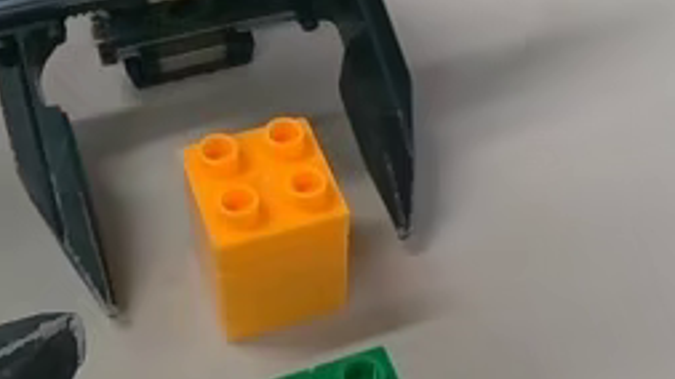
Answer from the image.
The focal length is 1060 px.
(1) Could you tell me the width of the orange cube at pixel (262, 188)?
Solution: 3.0cm
